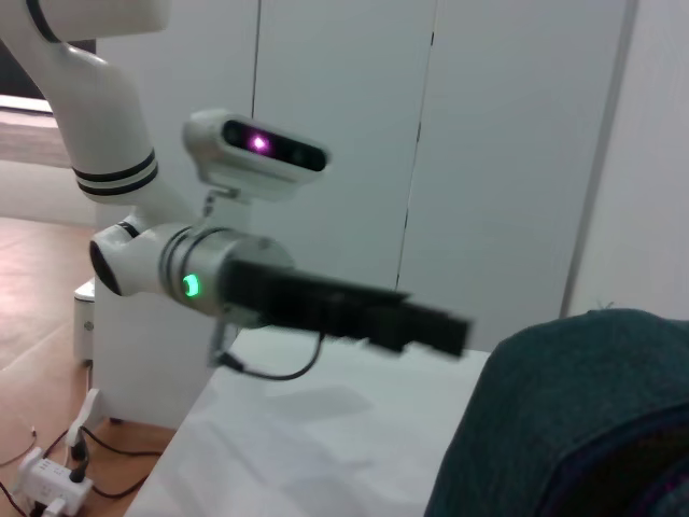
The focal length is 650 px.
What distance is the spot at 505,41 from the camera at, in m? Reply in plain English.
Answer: 1.17 m, roughly.
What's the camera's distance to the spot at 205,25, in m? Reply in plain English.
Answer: 1.32 m from the camera.
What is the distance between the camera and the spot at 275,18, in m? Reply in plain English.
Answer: Somewhere near 1.25 m.
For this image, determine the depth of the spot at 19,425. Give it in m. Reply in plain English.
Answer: The spot at 19,425 sits about 2.02 m away.
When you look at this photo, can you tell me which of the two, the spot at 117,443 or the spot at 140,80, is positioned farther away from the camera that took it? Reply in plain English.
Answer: The spot at 117,443, it's more distant.
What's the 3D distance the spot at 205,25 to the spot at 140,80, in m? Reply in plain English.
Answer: Around 0.20 m, point to point.
